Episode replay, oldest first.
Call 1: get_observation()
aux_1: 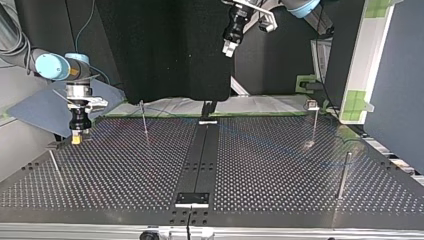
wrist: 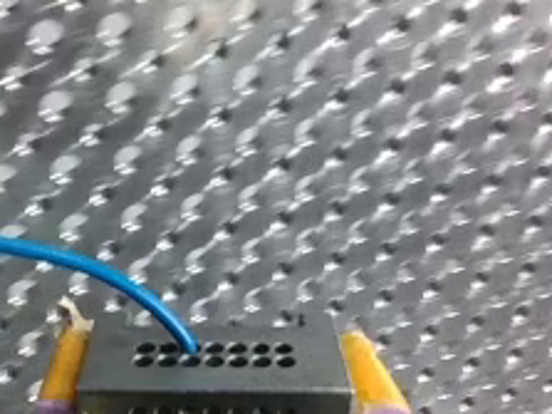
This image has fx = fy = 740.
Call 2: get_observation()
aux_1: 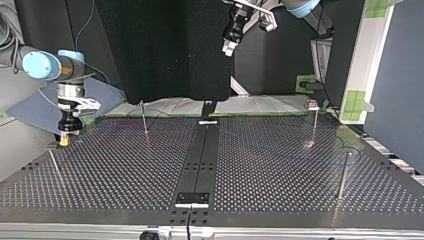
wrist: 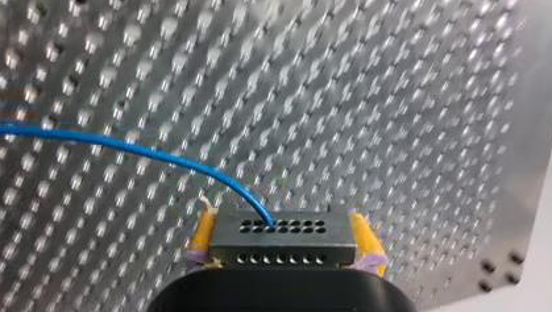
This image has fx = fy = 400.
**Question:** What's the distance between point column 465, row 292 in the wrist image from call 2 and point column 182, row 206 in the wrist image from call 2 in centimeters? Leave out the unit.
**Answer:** 29.9

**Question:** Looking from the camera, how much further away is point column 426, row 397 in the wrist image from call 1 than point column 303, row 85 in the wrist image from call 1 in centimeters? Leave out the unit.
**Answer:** 6.9

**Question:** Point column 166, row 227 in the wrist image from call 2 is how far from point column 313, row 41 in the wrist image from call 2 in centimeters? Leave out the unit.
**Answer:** 16.0

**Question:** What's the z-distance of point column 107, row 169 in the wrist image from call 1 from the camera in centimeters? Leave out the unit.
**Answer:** 23.1

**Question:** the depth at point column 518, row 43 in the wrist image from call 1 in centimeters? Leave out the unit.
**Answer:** 26.0

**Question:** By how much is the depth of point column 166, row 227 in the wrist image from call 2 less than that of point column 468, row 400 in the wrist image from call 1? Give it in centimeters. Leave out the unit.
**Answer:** 4.3

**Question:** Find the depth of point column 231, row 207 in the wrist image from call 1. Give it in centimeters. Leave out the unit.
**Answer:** 25.0

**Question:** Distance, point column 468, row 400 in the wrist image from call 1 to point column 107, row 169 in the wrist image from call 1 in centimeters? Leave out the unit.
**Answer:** 18.7

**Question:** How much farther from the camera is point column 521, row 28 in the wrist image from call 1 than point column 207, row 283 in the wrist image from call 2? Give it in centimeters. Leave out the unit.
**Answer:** 18.0

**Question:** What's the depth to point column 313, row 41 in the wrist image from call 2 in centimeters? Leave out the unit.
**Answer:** 23.9

